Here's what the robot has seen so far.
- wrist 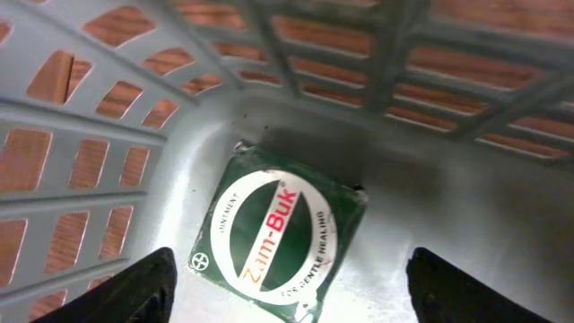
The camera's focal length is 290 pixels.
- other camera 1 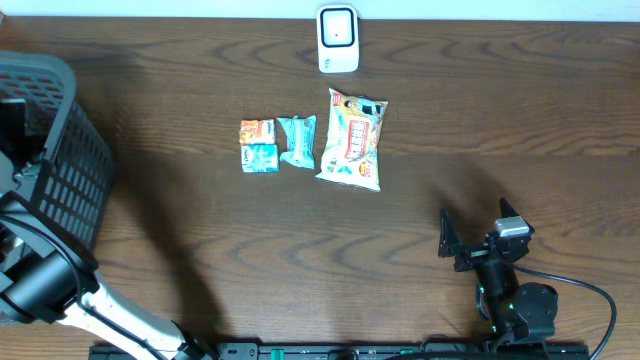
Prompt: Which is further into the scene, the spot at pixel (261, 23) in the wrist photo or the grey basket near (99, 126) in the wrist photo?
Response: The grey basket near (99, 126) in the wrist photo.

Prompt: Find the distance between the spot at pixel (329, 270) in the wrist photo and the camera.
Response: 11.6 cm.

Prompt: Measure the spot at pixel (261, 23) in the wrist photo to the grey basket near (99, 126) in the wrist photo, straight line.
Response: 8.0 cm.

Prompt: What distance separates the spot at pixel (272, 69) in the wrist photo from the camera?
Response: 11.1 cm.

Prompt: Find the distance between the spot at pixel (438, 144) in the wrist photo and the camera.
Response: 12.5 cm.

